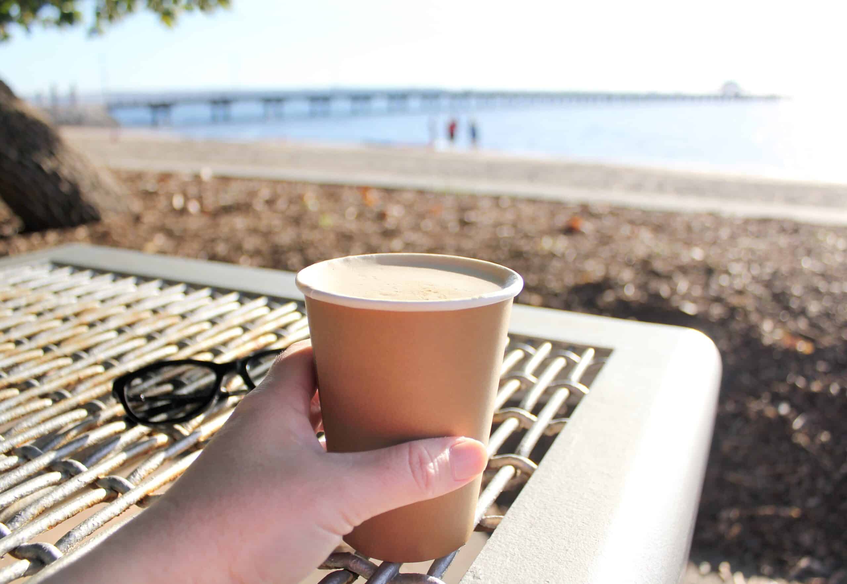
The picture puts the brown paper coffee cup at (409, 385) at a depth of 34.6 centimetres.
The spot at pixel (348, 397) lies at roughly 35.7 centimetres from the camera.
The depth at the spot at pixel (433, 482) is 34.3 centimetres.
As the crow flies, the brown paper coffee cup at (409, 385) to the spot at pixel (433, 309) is 3.4 centimetres.
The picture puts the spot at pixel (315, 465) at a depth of 33.7 centimetres.
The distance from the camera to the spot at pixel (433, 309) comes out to 33.0 centimetres.
